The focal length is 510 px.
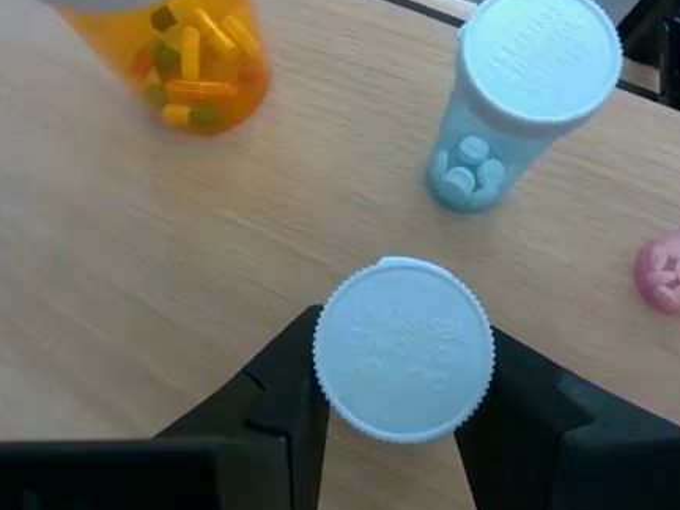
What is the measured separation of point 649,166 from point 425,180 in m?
0.063

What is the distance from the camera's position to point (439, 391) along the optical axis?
0.241 ft

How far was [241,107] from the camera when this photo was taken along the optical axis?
0.466ft

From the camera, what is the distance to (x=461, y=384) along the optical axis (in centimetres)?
7.4

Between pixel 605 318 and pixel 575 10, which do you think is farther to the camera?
pixel 605 318

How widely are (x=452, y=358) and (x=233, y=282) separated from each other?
0.261ft

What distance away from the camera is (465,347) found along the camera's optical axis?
7.5 cm

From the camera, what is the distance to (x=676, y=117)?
0.473 feet

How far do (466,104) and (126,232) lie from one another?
0.328 feet

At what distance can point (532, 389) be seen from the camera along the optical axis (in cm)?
6.9

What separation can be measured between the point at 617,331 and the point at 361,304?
0.091 metres

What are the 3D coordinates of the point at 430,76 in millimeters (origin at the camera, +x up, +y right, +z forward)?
(52, 26, 148)

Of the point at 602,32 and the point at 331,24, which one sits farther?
the point at 331,24

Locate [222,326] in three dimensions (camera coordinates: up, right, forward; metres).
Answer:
(-0.019, -0.031, 0.138)

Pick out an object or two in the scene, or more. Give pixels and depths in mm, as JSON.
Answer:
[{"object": "orange bottle", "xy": [170, 36], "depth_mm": 104}, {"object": "white-capped bottle", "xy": [403, 351], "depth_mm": 75}, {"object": "blue vial", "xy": [507, 99], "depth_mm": 83}]

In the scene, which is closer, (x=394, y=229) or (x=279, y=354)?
(x=279, y=354)

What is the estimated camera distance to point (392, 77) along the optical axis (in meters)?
0.149

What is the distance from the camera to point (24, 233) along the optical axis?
0.476ft
